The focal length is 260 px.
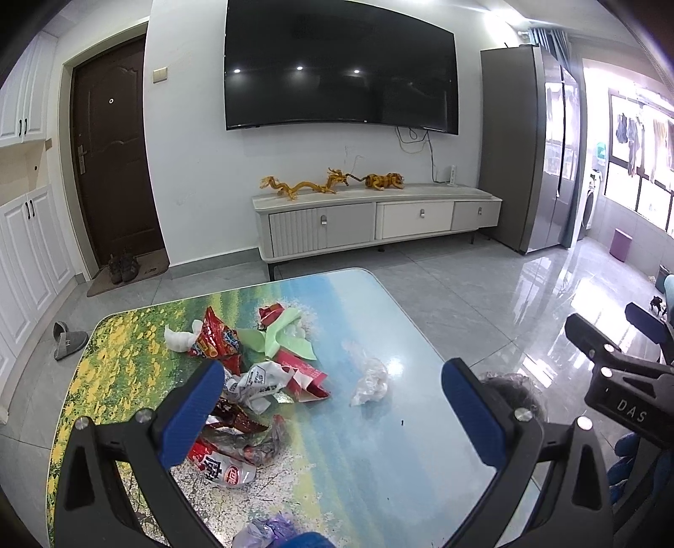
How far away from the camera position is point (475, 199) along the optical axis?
159.7 cm

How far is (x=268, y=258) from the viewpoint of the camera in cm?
130.6

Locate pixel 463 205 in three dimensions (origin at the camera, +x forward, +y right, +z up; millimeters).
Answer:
(1582, 904, 551)

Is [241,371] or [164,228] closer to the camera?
[241,371]

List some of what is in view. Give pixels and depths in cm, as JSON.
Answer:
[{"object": "printed tabletop", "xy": [379, 455], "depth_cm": 21.0}]

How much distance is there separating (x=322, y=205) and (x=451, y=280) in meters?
0.831

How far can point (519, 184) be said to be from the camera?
4.948 feet

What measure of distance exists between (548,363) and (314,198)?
4.536 ft

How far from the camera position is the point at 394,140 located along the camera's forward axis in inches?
58.69

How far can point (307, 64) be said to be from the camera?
101.8cm

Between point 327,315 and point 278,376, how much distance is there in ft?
0.536

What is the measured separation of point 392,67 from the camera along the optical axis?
1.152 meters

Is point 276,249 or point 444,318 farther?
point 276,249

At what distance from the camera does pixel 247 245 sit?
5.042ft

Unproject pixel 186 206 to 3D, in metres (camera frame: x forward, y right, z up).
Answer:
(1.276, -0.848, 0.447)

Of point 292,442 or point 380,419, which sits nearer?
point 292,442

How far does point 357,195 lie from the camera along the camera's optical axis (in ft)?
4.416

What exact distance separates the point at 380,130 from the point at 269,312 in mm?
1528
